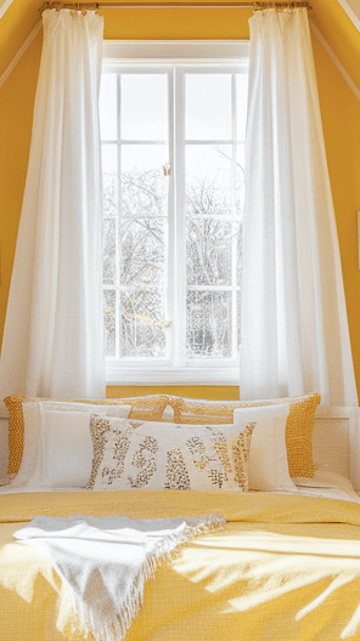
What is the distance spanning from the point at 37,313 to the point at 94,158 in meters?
0.70

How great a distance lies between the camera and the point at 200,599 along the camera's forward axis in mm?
2522

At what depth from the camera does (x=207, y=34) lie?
4490 millimetres

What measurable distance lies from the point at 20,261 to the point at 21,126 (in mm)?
606

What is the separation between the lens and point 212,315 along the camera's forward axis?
4514mm

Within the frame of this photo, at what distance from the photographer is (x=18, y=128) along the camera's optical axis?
14.6 feet

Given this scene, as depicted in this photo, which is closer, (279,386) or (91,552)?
(91,552)

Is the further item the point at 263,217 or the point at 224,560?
the point at 263,217

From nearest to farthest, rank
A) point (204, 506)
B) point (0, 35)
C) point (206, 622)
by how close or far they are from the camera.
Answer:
point (206, 622) < point (204, 506) < point (0, 35)

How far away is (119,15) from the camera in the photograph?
4.48 meters

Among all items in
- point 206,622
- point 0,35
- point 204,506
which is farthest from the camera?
point 0,35

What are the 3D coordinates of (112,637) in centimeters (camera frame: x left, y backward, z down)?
(17, -246, 78)

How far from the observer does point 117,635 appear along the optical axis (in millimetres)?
2461

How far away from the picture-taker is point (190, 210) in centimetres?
452

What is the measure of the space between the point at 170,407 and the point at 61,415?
0.44m

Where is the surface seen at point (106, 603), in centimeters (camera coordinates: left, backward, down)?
(18, -249, 70)

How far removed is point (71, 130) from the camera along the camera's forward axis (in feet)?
14.2

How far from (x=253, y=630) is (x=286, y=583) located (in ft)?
0.47

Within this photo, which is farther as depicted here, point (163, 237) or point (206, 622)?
point (163, 237)

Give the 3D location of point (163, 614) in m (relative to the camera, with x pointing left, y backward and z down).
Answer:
(0.04, -2.51, 0.73)

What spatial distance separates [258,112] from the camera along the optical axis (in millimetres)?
4329

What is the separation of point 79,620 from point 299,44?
2785 millimetres

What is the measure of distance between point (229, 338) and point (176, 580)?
2.06m
